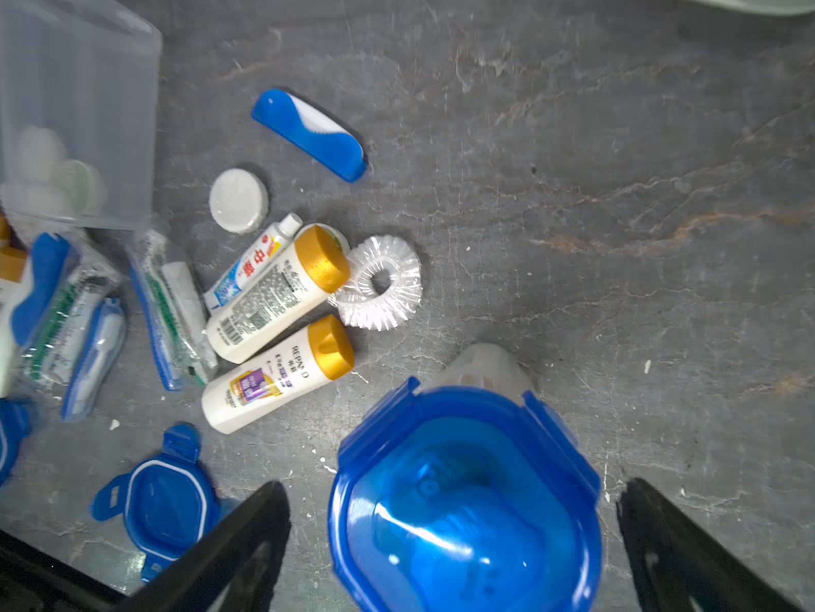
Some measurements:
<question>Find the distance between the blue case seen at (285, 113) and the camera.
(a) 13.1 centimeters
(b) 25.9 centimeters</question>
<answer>b</answer>
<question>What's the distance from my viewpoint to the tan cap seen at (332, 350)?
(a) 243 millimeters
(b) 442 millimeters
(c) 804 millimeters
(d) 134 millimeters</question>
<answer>a</answer>
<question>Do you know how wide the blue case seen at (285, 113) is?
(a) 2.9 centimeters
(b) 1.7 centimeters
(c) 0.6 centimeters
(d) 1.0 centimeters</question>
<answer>a</answer>
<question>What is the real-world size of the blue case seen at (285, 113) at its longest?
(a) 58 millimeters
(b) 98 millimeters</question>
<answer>b</answer>
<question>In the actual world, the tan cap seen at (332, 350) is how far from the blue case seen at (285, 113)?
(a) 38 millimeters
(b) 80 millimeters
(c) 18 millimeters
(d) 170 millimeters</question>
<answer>d</answer>
